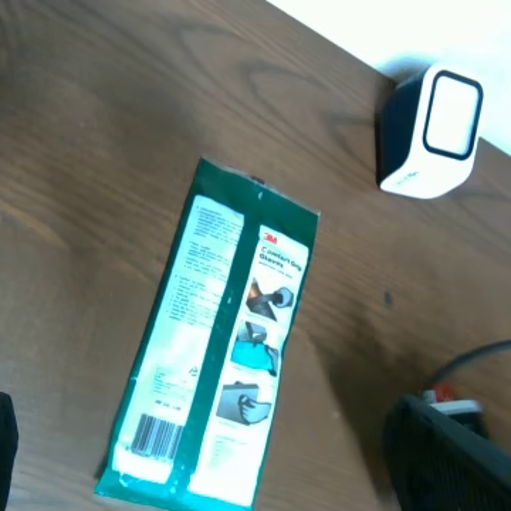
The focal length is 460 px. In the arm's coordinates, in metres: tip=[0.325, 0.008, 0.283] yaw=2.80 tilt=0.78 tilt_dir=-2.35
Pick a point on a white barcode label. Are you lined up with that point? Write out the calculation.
White barcode label: pixel (156, 439)
Going straight down, the gripper lands at: (50, 380)
Error right in the picture ≈ 0.083 m
Error up in the picture ≈ -0.046 m
Picture right, in the arm's axes = (cos(yaw), sin(yaw)) = (cos(2.80), sin(2.80)) = (-0.942, 0.335)
Picture up, in the arm's axes = (-sin(yaw), cos(yaw)) = (-0.335, -0.942)
Move = error right × picture right + error up × picture up = 0.083 × (-0.942, 0.335) + (-0.046) × (-0.335, -0.942) = (-0.063, 0.071) m
Target = tip + move = (0.325, 0.008) + (-0.063, 0.071) = (0.262, 0.079) m
Distance to move = √((-0.063)² + 0.071²) = 0.095 m
Lined up (within 0.02 m)? 0.095 ≥ 0.02, so no
